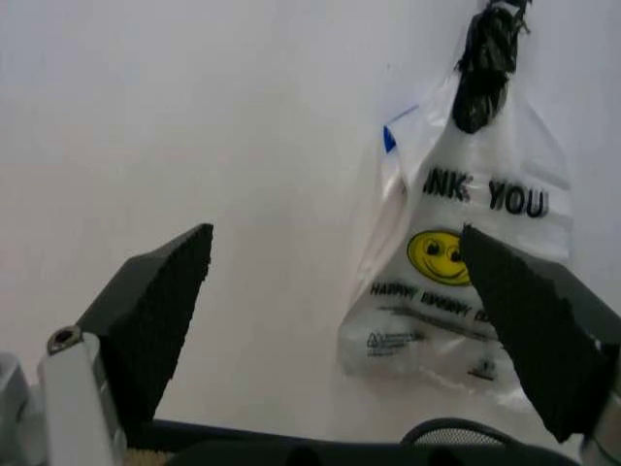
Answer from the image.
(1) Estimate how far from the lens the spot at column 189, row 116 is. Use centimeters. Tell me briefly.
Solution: I'd say 45.0 cm.
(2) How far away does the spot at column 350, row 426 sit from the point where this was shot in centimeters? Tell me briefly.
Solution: Estimated at 57.9 cm.
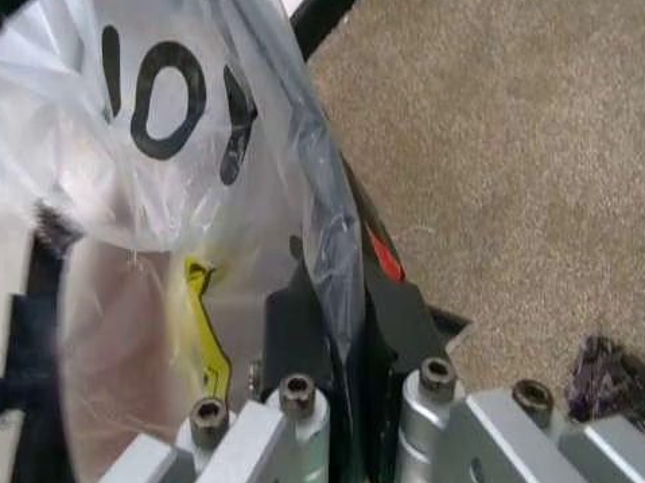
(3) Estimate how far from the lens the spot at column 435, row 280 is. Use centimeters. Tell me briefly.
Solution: I'd say 40.7 cm.
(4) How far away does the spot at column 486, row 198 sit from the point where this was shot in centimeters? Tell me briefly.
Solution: Estimated at 40.4 cm.
